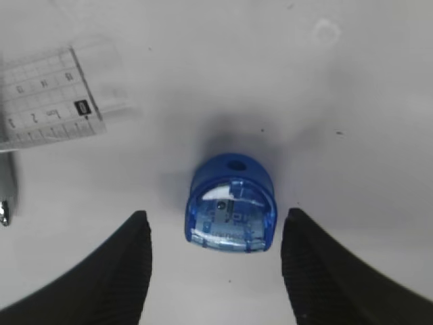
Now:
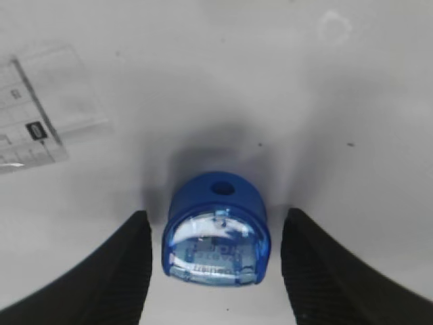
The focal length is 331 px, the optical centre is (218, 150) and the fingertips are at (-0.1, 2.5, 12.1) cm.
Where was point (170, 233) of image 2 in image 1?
[193, 202]
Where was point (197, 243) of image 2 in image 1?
[215, 211]
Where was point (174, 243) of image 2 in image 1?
[195, 211]
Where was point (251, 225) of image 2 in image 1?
[261, 197]
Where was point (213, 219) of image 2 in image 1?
[229, 190]
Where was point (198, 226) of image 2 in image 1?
[216, 196]
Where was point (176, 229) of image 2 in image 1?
[198, 199]
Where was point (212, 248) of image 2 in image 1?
[228, 216]
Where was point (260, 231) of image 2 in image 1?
[268, 202]
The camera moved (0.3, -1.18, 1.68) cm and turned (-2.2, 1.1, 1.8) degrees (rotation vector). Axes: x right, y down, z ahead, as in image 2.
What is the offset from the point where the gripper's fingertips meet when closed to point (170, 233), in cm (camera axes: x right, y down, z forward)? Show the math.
Match in image 1: (193, 202)
Lens distortion: small
With the camera's turn undone = (193, 202) rotated by (2.2, -1.1, -1.8) degrees = (188, 190)
Parallax in y = 190 - 233 = -43 px
Pixels from centre = 190 - 150 = 40 px
Depth = (focal length × move down - pixels from centre × move ahead) / parallax = (331 × (-1.18) - 40 × 1.68) / (-43) = (-390.58 - 67.2) / (-43) = -457.78 / (-43) = 10.6 cm
Right of the camera = (x - centre x) × depth / focal length = (170 - 218) × 10.6 / 331 = -1.5 cm
Down from the camera = (y - centre y) × depth / focal length = (233 - 150) × 10.6 / 331 = 2.7 cm
From the fingertips = (right, down, depth) - fingertips = (-1.5, 2.7, 10.6) - (-0.1, 2.5, 12.1) = (-1.4, 0.2, -1.5) cm
Is that point where the fingertips would close? yes
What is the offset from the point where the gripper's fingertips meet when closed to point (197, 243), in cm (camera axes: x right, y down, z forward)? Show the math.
Match in image 1: (215, 211)
Lens distortion: small
With the camera's turn undone = (215, 211) rotated by (2.2, -1.1, -1.8) degrees = (210, 198)
Parallax in y = 198 - 243 = -45 px
Pixels from centre = 198 - 150 = 48 px
Depth = (focal length × move down - pixels from centre × move ahead) / parallax = (331 × (-1.18) - 48 × 1.68) / (-45) = (-390.58 - 80.64) / (-45) = -471.22 / (-45) = 10.5 cm
Right of the camera = (x - centre x) × depth / focal length = (197 - 218) × 10.5 / 331 = -0.7 cm
Down from the camera = (y - centre y) × depth / focal length = (243 - 150) × 10.5 / 331 = 3.0 cm
From the fingertips = (right, down, depth) - fingertips = (-0.7, 3.0, 10.5) - (-0.1, 2.5, 12.1) = (-0.6, 0.5, -1.6) cm
Is that point where the fingertips would close? yes
